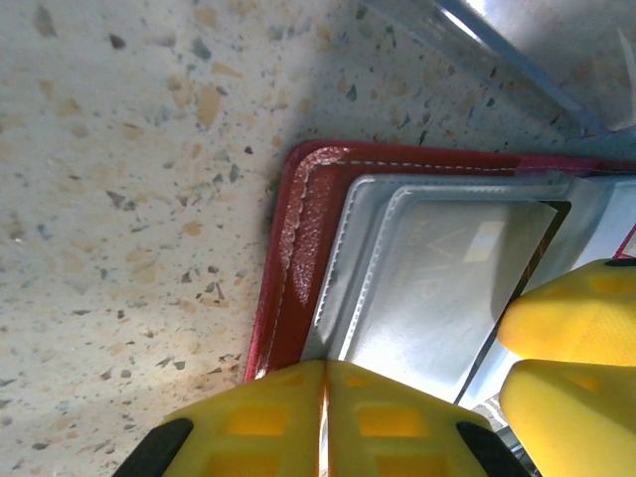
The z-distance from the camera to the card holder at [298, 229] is 2.7 inches.
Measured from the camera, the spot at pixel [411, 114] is 2.9 inches away.
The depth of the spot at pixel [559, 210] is 4.2 inches.
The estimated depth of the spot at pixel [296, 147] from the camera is 2.5 inches.
